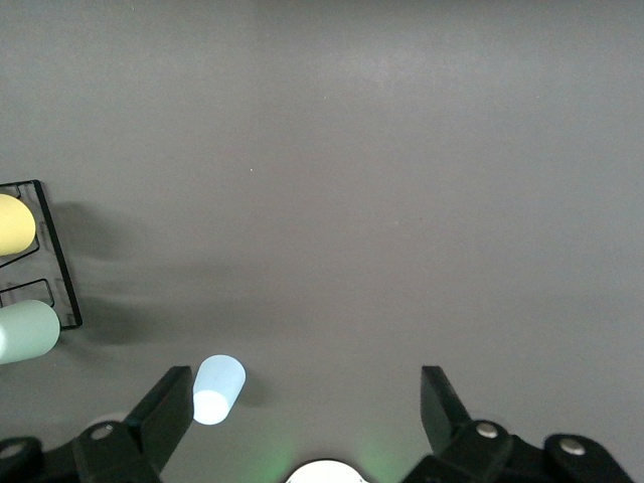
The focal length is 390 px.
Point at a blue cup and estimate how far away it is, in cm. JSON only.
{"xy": [219, 388], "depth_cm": 54.8}
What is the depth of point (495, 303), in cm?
61.3
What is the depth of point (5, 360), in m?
0.449
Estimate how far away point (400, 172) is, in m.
0.555
